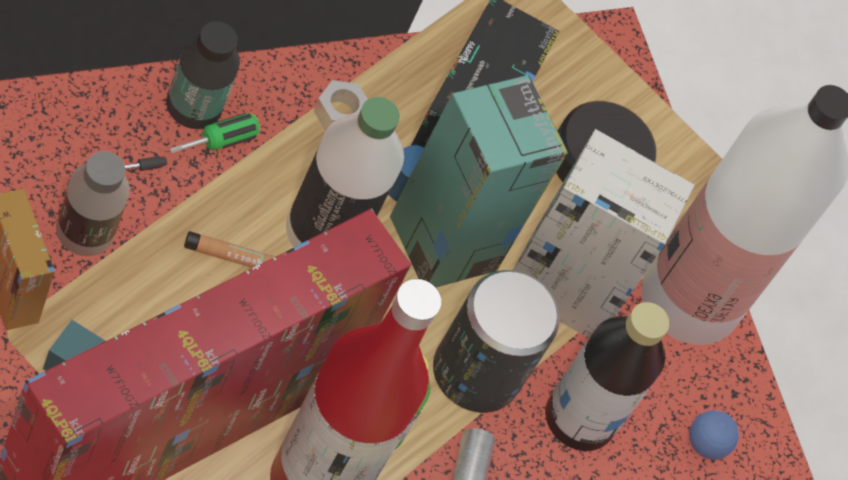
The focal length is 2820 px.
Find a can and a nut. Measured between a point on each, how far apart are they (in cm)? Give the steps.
Can: at (495, 341), depth ≈ 214.2 cm
Nut: at (341, 95), depth ≈ 233.5 cm
Offset across the image ≈ 23.2 cm
Depth offset = 233.5 - 214.2 = 19.3 cm
Distance = √(offset across the image² + depth offset²) = √(23.2² + 19.3²) = 30.2 cm
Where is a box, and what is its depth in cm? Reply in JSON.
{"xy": [22, 263], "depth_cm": 209.5}
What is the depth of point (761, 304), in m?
3.14
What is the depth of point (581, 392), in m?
2.18
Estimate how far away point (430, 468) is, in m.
2.20
